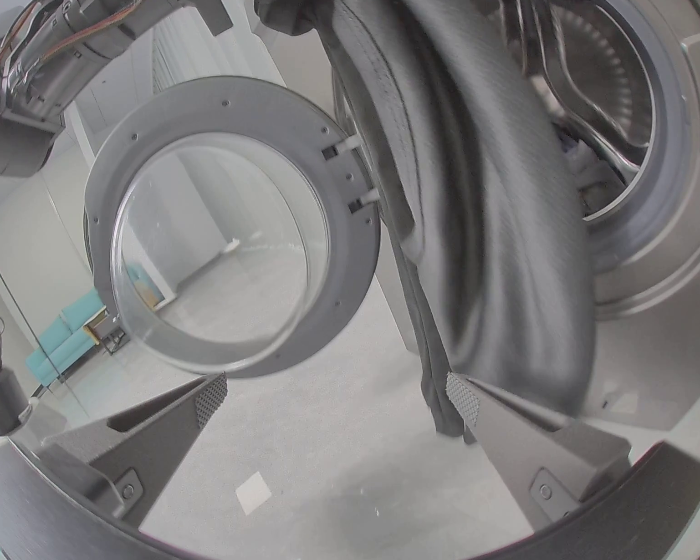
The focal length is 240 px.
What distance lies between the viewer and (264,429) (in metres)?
0.57

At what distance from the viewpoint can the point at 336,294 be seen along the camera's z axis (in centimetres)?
34.8

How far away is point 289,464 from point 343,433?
14.4 cm

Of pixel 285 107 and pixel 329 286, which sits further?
pixel 329 286

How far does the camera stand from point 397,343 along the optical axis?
2.157ft

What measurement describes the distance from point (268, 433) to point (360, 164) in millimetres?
660

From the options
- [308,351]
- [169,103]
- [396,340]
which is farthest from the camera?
[396,340]

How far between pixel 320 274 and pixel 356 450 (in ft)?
1.28

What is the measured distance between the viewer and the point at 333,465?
432mm

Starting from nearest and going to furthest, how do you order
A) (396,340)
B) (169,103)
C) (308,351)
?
(169,103) → (308,351) → (396,340)

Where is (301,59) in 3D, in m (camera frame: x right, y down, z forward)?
(-0.066, -0.318, 0.253)

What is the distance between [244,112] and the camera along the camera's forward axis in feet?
0.75

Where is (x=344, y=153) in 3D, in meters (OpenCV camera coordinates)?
(-0.006, -0.163, 0.279)

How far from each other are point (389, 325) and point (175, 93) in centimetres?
73.9

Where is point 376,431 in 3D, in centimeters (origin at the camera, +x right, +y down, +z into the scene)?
(6.0, 32.7, 46.8)

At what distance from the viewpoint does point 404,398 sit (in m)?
0.51

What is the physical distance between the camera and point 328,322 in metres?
0.36

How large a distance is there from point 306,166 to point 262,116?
8.5 centimetres

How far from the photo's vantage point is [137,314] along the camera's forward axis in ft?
0.82

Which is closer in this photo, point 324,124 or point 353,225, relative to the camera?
point 324,124

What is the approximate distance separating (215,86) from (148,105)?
0.09 meters

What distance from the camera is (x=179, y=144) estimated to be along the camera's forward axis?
0.721ft

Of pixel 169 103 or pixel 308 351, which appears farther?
pixel 308 351
